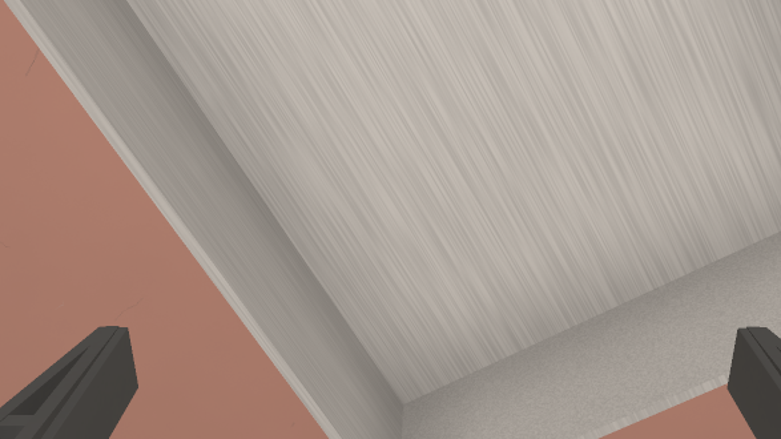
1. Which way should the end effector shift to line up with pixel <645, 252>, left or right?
Right
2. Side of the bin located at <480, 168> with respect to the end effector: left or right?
Right
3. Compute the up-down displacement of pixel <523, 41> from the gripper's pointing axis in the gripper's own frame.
0.7 cm up
